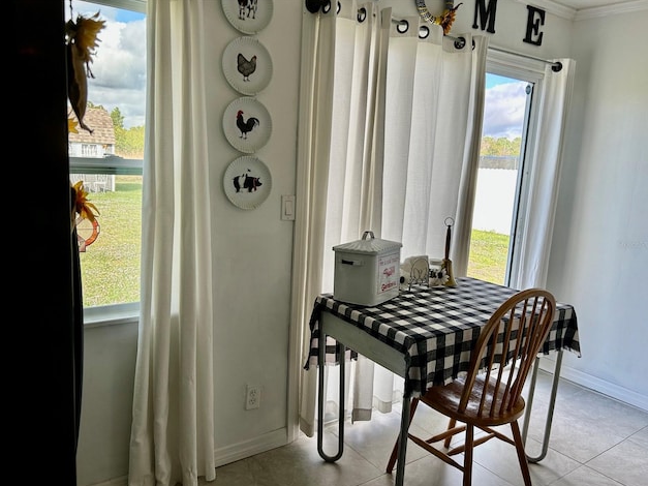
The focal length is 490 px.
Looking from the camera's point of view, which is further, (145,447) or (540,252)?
(540,252)

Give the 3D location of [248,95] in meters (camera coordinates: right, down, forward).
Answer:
(-0.31, -0.61, 2.02)

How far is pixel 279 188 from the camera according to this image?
2.17 m

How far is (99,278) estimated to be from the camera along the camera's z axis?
1.90m

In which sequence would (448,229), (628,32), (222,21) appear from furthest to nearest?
1. (628,32)
2. (448,229)
3. (222,21)

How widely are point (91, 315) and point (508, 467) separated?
6.54 feet

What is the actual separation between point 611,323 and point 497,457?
54.5 inches

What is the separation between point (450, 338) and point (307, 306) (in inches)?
31.3

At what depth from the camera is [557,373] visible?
2173 mm

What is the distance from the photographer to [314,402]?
2.38 metres

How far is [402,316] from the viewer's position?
6.08ft

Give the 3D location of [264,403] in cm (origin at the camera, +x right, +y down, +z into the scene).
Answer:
(-29, 77, 232)

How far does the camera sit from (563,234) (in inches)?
133

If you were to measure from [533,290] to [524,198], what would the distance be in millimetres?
1733

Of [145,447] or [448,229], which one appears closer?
[145,447]

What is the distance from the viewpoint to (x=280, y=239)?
7.28 ft

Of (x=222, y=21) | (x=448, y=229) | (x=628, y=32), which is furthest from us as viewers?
(x=628, y=32)

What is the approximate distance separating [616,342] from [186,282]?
278 cm

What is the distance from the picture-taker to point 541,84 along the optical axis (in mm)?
3154

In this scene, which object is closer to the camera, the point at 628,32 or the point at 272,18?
the point at 272,18

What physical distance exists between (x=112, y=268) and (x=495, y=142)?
2407mm

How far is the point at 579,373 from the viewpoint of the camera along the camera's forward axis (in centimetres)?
332

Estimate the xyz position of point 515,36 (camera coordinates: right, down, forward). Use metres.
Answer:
(1.15, -1.24, 2.92)
